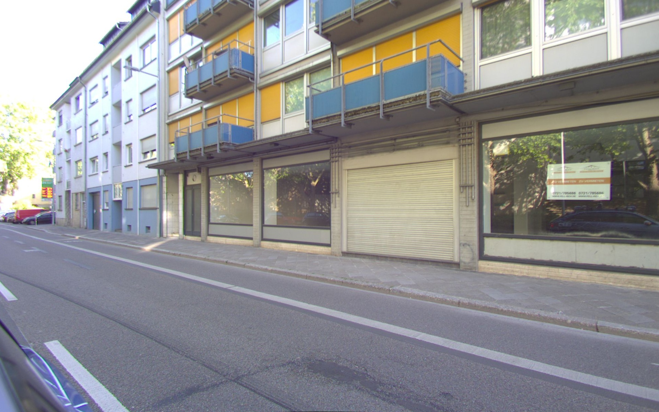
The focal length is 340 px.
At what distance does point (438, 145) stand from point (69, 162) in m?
38.3

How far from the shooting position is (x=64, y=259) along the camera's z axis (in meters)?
11.5

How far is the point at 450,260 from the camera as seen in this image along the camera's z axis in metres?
8.27

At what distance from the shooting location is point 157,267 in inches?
382

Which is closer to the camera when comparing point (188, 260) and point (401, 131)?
point (401, 131)

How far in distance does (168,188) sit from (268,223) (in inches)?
327

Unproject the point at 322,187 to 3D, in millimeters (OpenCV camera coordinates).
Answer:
(-115, -1091, 21770)

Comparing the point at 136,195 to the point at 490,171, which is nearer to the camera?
the point at 490,171

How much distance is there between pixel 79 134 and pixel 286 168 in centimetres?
2828

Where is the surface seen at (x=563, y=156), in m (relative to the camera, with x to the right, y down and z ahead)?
(8.80, -1.74, 12.61)

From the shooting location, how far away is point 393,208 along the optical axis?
933 centimetres

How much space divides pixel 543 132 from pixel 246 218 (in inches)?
534

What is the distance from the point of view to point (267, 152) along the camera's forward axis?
1259 centimetres

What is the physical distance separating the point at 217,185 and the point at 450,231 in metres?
11.4

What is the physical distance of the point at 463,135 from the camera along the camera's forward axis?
7.99 m

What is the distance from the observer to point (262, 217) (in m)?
13.1

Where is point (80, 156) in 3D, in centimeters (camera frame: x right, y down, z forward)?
(-2145, -411, 3014)

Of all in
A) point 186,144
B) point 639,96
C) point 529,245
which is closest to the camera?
point 639,96

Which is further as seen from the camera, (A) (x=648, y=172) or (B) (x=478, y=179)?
(A) (x=648, y=172)

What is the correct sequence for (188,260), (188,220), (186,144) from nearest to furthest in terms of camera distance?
(188,260) → (186,144) → (188,220)

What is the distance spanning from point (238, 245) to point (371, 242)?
21.5 feet

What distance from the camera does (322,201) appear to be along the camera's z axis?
2176cm

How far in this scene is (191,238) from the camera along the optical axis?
55.0 feet
